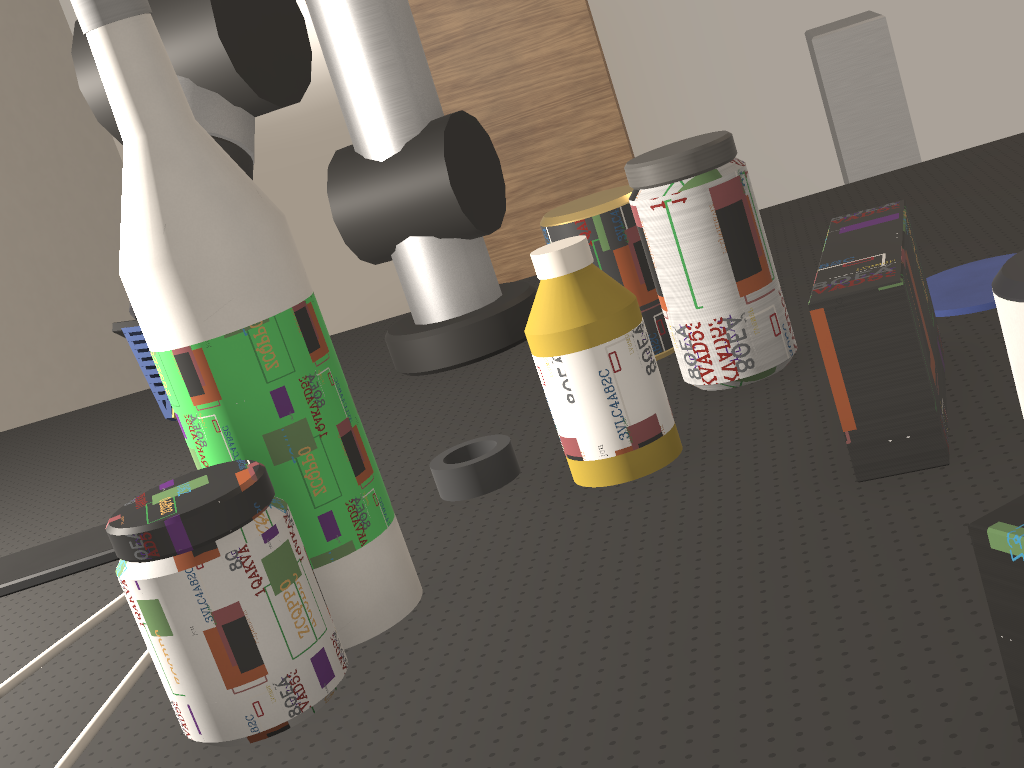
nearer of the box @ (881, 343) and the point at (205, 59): the box @ (881, 343)
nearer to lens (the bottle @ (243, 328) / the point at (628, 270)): the bottle @ (243, 328)
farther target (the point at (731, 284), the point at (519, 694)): the point at (731, 284)
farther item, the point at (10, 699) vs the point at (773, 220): the point at (773, 220)
